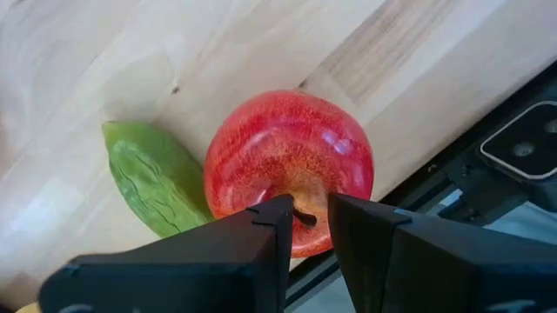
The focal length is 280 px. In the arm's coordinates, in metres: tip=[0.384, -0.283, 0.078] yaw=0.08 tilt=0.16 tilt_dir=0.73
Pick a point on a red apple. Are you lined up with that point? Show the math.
Red apple: pixel (287, 165)
Where the gripper would land: (306, 207)
Gap right in the picture ≈ -0.007 m
Gap up in the picture ≈ 0.016 m
Picture right, in the arm's axes = (cos(yaw), sin(yaw)) = (cos(0.08), sin(0.08)) = (0.997, 0.080)
Picture up, in the arm's axes = (-sin(yaw), cos(yaw)) = (-0.080, 0.997)
Move = gap right × picture right + gap up × picture up = -0.007 × (0.997, 0.080) + 0.016 × (-0.080, 0.997) = (-0.008, 0.015) m
Goal = tip + move = (0.384, -0.283) + (-0.008, 0.015) = (0.376, -0.268) m
Length of the move = √((-0.008)² + 0.015²) = 0.017 m
Lined up (within 0.02 m)? 0.017 < 0.02, so yes
